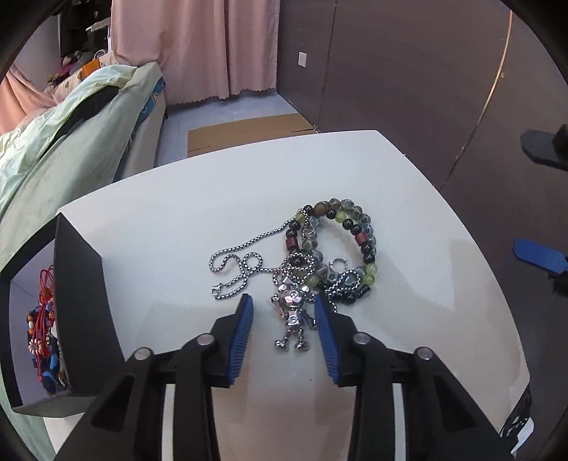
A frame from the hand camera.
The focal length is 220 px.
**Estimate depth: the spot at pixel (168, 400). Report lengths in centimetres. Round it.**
9 cm

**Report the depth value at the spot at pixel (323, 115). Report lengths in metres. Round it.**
0.97 m

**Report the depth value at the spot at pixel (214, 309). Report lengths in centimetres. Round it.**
13 cm

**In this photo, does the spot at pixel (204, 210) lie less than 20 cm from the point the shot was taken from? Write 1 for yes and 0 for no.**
1

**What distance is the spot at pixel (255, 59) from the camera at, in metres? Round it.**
1.07 m

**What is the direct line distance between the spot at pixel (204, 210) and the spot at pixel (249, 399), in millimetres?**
140 mm

